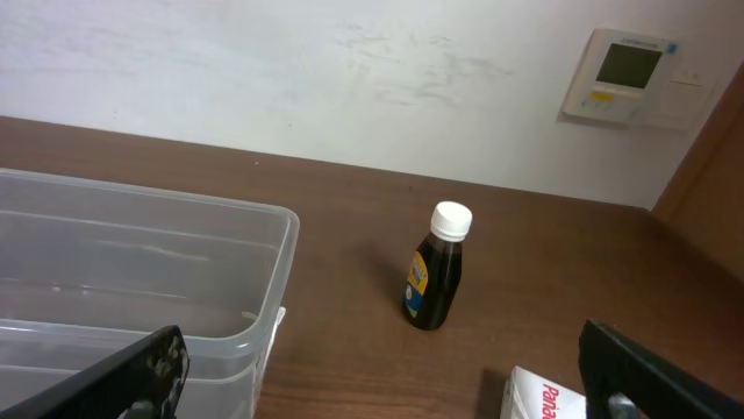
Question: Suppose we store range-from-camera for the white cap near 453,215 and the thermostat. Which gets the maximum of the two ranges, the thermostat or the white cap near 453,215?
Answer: The thermostat

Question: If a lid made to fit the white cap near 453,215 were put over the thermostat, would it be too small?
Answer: Yes

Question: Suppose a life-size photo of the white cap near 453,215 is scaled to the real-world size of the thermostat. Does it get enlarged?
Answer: Yes

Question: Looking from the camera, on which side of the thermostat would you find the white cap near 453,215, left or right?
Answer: Left

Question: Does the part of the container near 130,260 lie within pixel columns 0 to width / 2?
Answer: Yes

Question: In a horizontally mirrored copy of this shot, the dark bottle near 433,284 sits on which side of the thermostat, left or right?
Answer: Right

